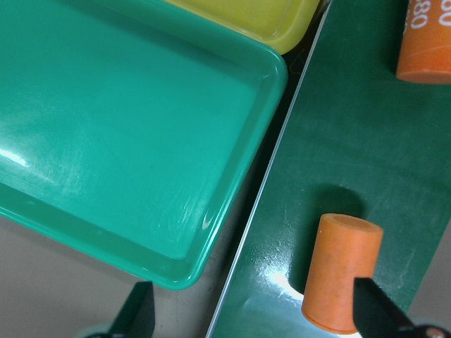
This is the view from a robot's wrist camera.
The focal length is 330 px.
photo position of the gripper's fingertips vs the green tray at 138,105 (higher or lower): lower
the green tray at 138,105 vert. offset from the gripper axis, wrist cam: up by 4.0 inches
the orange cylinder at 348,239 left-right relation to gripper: right
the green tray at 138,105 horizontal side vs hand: left
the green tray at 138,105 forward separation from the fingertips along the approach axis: 7.0 inches
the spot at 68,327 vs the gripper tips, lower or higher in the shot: lower
